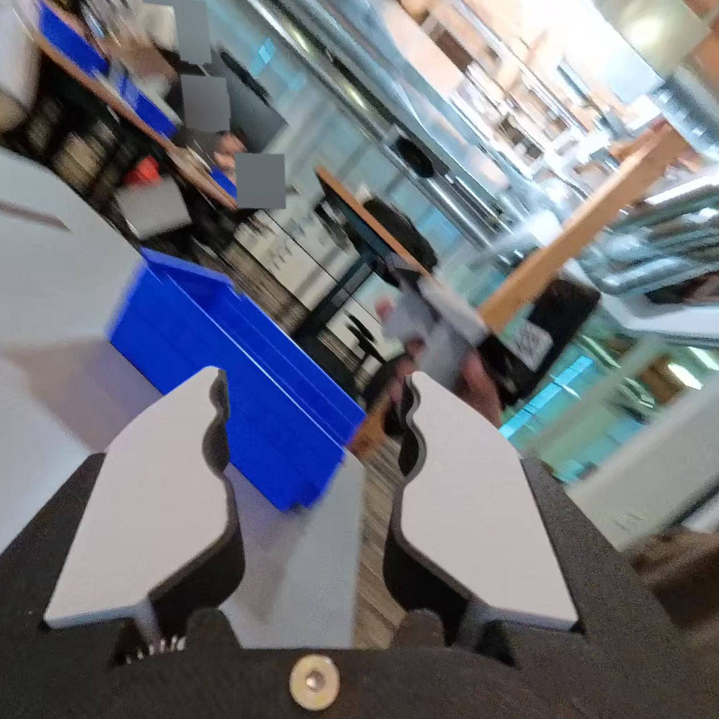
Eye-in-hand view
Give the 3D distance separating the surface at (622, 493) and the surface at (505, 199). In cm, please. About 364.8 cm.
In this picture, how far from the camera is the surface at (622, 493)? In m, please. About 2.840 m.
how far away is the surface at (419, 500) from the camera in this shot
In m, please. About 0.079 m.
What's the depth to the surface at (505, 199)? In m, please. About 5.258 m.
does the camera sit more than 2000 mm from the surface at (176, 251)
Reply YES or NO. YES.
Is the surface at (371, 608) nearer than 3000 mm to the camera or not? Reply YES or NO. YES.
